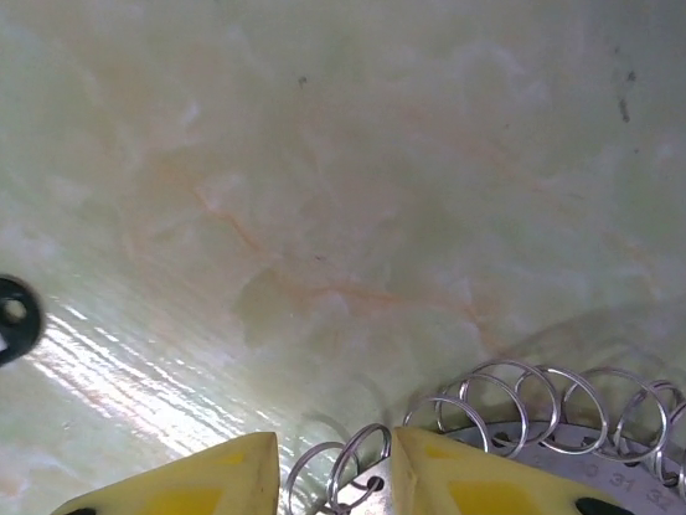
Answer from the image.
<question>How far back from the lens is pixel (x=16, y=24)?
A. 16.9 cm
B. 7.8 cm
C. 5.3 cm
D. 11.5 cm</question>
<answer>D</answer>
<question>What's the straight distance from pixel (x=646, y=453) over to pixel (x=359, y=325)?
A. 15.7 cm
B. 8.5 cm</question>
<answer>B</answer>
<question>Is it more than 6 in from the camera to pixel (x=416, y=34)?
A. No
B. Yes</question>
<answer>A</answer>
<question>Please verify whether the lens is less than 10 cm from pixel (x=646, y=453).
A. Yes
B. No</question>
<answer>B</answer>
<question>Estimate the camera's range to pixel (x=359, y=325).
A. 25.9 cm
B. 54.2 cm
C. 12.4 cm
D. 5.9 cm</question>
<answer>C</answer>
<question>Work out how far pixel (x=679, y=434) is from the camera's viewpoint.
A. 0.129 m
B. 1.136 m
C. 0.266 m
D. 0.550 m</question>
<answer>A</answer>
